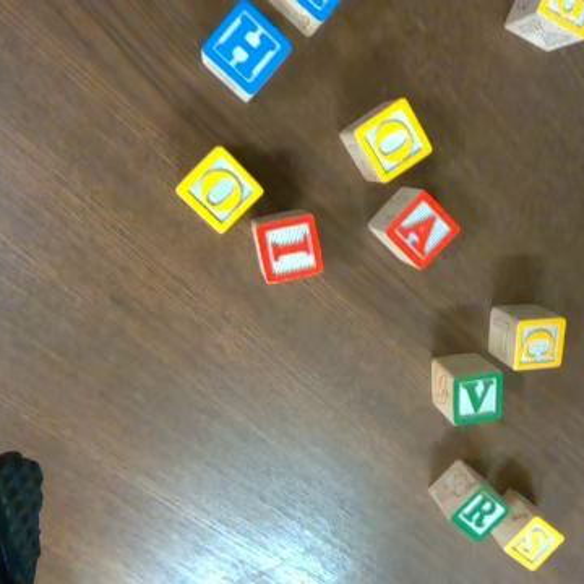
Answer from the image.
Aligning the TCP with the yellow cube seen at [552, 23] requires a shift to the right.
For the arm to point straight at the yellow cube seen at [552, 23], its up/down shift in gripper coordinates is 7.8 cm up.
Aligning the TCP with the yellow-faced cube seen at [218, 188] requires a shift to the left.
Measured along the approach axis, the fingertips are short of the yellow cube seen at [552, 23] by 21.8 cm.
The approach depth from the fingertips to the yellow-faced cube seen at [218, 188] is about 17.4 cm.
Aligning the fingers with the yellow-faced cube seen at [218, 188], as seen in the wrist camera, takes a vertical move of 0.7 cm up.
